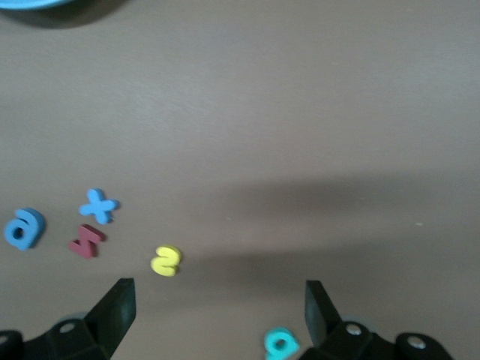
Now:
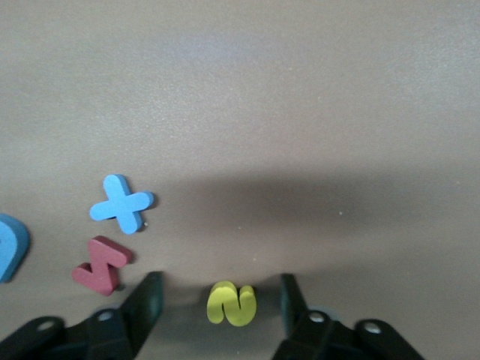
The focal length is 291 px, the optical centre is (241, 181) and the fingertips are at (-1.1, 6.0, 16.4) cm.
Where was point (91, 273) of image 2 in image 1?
[79, 246]
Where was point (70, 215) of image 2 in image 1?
[68, 210]
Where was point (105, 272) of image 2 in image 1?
[88, 246]
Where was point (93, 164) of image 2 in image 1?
[81, 181]
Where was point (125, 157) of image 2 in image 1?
[101, 177]
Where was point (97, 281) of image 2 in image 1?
[83, 251]
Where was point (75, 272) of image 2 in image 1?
[70, 244]
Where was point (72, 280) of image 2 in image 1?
[69, 249]
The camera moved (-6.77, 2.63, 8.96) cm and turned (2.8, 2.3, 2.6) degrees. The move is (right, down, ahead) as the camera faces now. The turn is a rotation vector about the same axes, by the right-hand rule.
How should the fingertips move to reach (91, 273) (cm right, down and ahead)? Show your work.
Match in image 1: (79, 246)
Lens distortion: small
Corrected for the turn = (79, 246) rotated by (-2.8, -2.3, -2.6) degrees = (65, 271)
Parallax in x = 65 − 91 = -26 px
Pixels from centre = 65 − 241 = -176 px
Depth = (focal length × move right − pixels from centre × move ahead) ÷ parallax = (291 × (-6.77) − (-176) × 8.96) ÷ (-26) = (-1970.07 − (-1576.96)) ÷ (-26) = -393.11 ÷ (-26) = 15.1 cm
Right of the camera ≈ -8.0 cm
Down from the camera ≈ 4.8 cm
Offset = (right, down, depth) − fingertips = (-8.0, 4.8, 15.1) − (-1.1, 6.0, 16.4) = (-6.9, -1.2, -1.3) cm
If I closed now, would that point be between the fingertips? no
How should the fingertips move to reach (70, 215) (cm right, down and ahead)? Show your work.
Match in image 1: (68, 210)
Lens distortion: small
Corrected for the turn = (68, 210) rotated by (-2.8, -2.3, -2.6) degrees = (52, 234)
Parallax in y = 234 − 215 = 19 px
Pixels from centre = 234 − 181 = 53 px
Depth = (focal length × move down − pixels from centre × move ahead) ÷ parallax = (291 × 2.63 − 53 × 8.96) ÷ 19 = (765.33 − 474.88) ÷ 19 = 290.45 ÷ 19 = 15.3 cm
Right of the camera = (x − centre x) × depth ÷ focal length = (70 − 241) × 15.3 ÷ 291 = -9.0 cm
Down from the camera = (y − centre y) × depth ÷ focal length = (215 − 181) × 15.3 ÷ 291 = 1.8 cm
Offset = (right, down, depth) − fingertips = (-9.0, 1.8, 15.3) − (-1.1, 6.0, 16.4) = (-7.9, -4.2, -1.1) cm
If I closed now, would that point be between the fingertips? no
